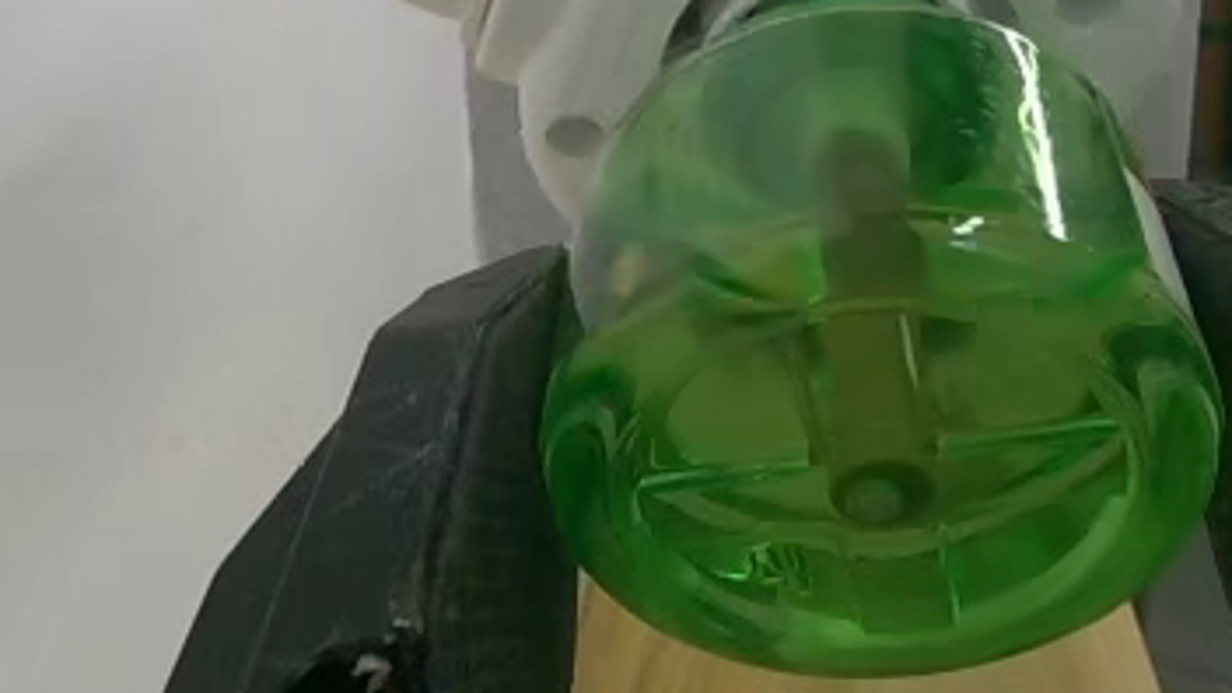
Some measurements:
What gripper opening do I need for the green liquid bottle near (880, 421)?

3.9 cm

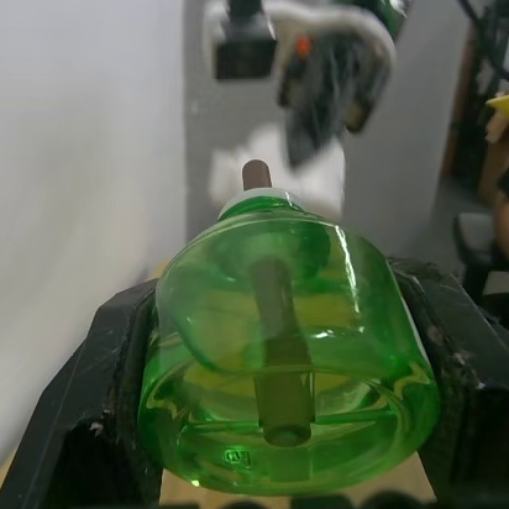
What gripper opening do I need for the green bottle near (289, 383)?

4.0 cm

